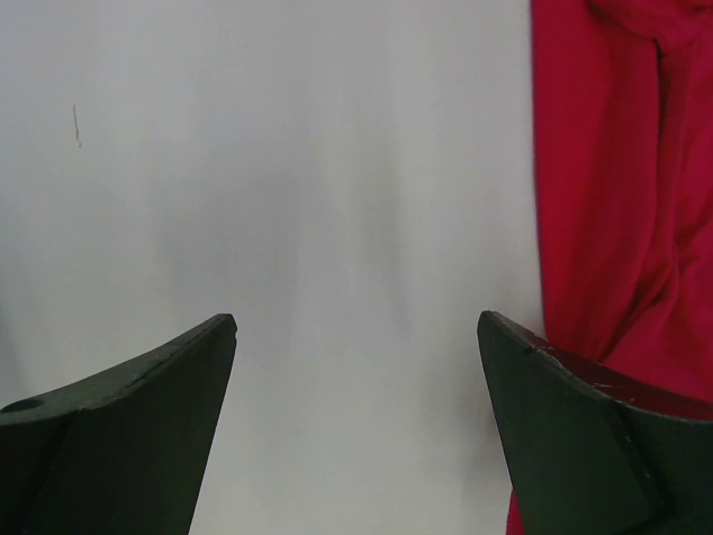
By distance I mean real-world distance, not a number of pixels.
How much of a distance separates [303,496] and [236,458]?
51 mm

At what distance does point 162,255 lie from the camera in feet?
0.889

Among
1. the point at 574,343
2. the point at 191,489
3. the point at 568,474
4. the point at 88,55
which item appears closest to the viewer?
the point at 568,474

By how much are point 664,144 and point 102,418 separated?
35.1cm

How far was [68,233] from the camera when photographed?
263 mm

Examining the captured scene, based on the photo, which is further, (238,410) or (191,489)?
(238,410)

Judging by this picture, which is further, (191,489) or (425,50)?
(425,50)

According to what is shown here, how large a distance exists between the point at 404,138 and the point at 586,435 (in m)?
0.240

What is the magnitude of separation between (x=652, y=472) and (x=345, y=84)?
270 mm

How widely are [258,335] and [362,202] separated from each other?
0.109m

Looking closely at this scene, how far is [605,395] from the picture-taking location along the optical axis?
7.7 cm

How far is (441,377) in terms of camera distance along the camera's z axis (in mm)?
300

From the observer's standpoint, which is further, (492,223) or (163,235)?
(492,223)

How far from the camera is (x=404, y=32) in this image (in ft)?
0.940

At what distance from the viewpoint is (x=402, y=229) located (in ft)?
0.956

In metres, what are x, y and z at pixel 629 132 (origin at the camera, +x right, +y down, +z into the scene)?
(0.186, -0.092, 0.295)

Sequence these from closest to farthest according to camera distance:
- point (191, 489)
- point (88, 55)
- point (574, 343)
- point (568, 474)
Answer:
point (568, 474) < point (191, 489) < point (88, 55) < point (574, 343)

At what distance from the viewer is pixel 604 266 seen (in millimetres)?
288

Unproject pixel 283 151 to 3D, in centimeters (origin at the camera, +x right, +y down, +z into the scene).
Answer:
(-4.6, -7.4, 27.9)

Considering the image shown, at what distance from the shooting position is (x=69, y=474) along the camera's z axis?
0.065 metres

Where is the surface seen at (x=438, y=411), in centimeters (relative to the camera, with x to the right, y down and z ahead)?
(5.6, 9.9, 30.0)

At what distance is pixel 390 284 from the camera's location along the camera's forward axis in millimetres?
292

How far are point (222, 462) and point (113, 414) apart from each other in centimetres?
23.3
